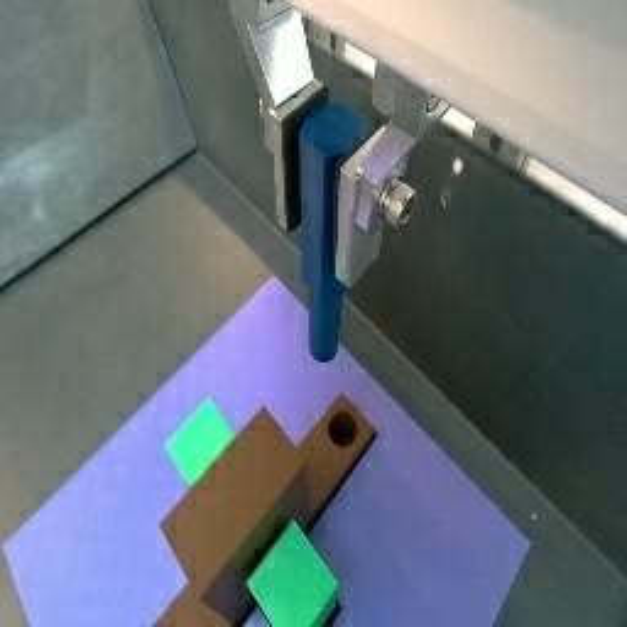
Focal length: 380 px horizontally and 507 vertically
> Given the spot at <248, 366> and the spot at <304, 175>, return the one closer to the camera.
It's the spot at <304, 175>.
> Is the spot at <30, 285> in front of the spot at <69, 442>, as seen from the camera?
no
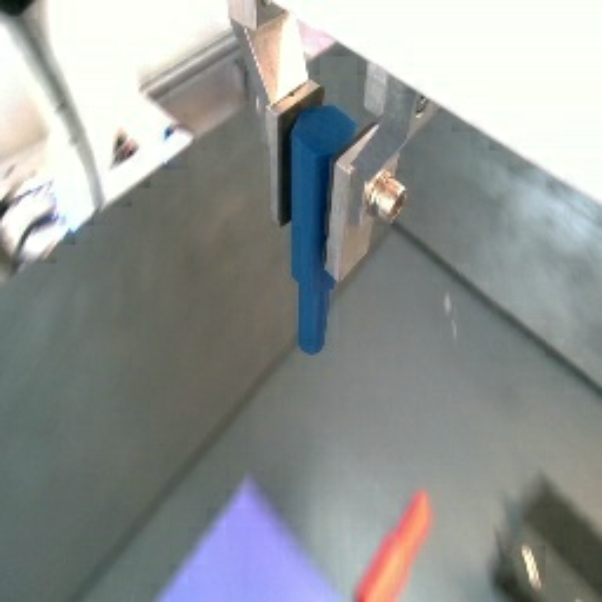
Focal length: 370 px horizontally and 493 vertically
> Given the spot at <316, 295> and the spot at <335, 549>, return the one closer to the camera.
It's the spot at <316, 295>.
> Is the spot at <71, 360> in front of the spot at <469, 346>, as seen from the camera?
yes
